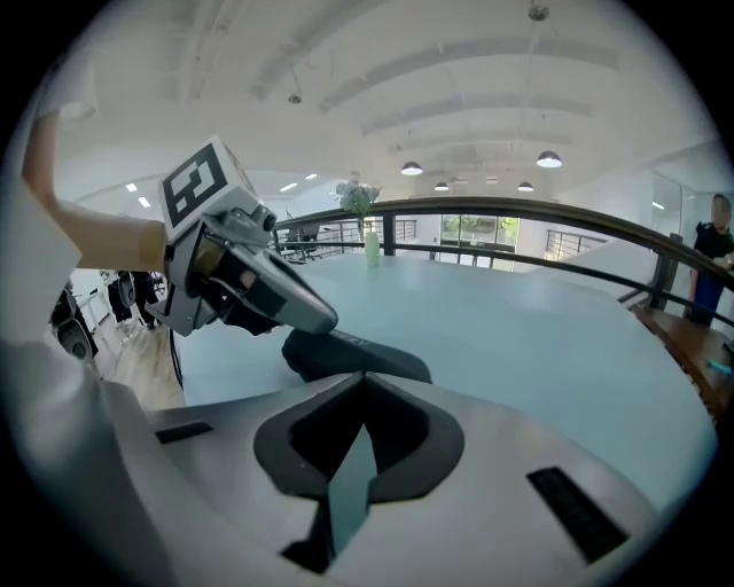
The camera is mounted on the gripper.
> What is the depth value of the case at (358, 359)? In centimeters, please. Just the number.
13
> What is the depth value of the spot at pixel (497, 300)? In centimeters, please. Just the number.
34
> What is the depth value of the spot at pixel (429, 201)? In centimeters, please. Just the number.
72
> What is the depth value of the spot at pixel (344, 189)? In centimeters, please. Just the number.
50
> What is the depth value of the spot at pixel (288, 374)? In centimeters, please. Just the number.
20
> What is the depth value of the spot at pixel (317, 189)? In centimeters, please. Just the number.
580
